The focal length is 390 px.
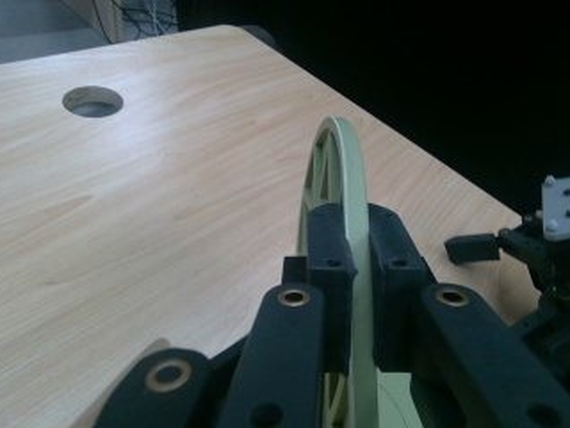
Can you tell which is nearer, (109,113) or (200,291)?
(200,291)

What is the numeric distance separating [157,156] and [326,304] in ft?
0.947

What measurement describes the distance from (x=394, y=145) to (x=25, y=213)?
1.139 feet

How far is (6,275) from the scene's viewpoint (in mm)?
237

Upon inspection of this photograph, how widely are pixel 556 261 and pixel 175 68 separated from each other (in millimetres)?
399

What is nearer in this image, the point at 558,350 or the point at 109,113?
the point at 558,350

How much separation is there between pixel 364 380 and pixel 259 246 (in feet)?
0.716

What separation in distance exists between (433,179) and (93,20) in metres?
1.544

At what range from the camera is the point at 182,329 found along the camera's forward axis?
0.239 metres

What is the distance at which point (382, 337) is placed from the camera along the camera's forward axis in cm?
7.8

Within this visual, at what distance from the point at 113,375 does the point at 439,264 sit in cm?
25.3

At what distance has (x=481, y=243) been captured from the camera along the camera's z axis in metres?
0.305

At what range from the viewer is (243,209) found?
1.030ft

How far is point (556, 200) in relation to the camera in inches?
8.65

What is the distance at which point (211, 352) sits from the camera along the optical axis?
23.3 cm

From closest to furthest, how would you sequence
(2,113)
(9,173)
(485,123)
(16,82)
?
(9,173) < (2,113) < (16,82) < (485,123)

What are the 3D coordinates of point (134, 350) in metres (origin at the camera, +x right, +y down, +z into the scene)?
(-0.086, 0.078, 0.224)

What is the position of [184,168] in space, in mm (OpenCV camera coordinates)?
(-84, -38, 330)

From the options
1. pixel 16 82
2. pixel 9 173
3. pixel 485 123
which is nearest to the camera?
pixel 9 173

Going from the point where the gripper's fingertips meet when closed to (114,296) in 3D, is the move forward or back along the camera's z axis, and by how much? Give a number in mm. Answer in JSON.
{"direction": "forward", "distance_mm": 131}

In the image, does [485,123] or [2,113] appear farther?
[485,123]

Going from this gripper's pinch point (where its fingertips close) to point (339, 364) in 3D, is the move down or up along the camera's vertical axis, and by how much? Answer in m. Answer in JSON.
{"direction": "down", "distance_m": 0.024}

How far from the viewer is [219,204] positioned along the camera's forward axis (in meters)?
0.312

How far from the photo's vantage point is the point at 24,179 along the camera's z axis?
0.941 ft

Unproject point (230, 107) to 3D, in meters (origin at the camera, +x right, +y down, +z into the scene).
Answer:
(-0.056, -0.110, 0.404)

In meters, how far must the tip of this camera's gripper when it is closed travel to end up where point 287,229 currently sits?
0.200

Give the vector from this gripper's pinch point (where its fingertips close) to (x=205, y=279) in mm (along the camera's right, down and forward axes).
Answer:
(-70, 38, 153)
